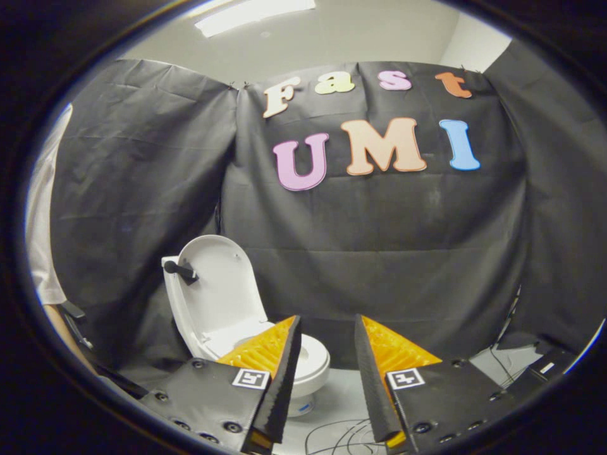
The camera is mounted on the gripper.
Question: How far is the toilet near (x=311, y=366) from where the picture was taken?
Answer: 415 mm.

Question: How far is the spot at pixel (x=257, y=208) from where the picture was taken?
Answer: 1019 mm.

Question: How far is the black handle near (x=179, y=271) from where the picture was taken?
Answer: 580 mm.

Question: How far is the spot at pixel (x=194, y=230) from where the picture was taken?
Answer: 948 mm.

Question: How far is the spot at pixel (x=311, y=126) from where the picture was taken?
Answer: 899 mm.

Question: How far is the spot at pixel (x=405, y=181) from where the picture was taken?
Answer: 741 mm.

